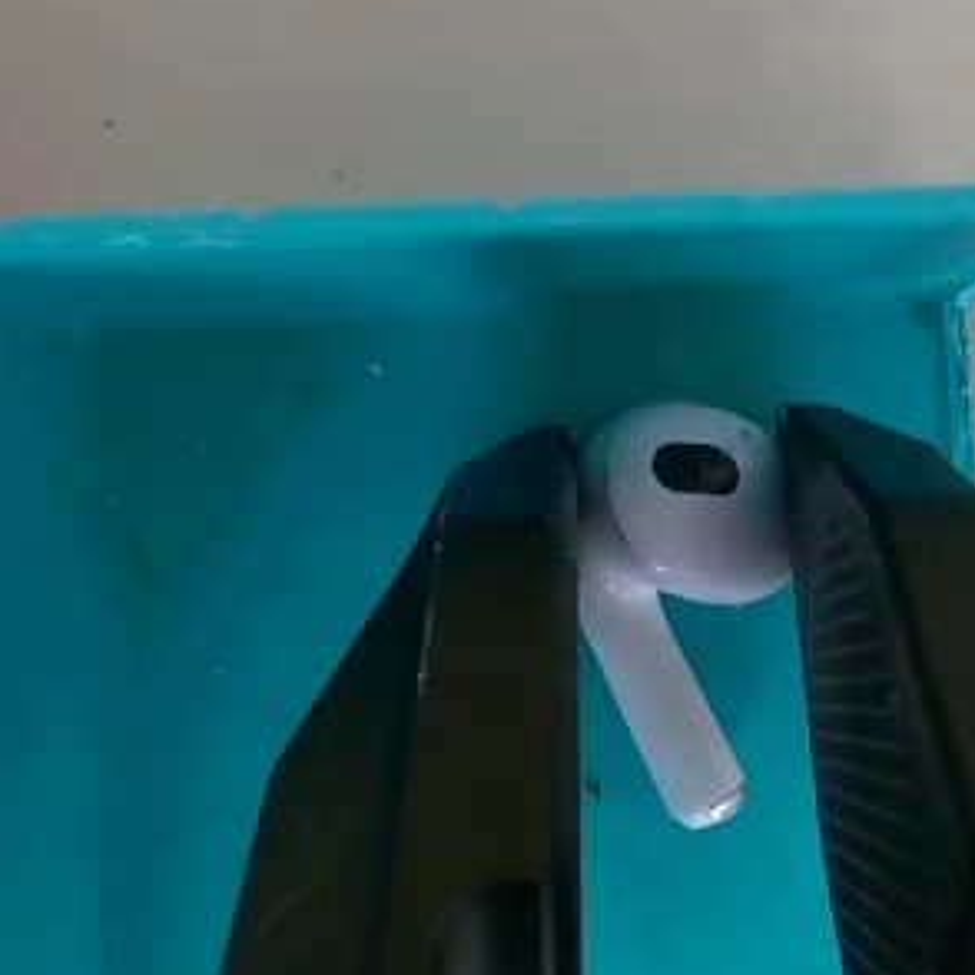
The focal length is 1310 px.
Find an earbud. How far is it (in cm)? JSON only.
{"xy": [678, 479], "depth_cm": 9.6}
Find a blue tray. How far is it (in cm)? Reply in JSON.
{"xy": [160, 446], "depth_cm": 10.5}
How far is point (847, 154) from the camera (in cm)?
11.5
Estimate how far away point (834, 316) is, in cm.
11.1
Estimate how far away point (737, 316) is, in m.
0.110
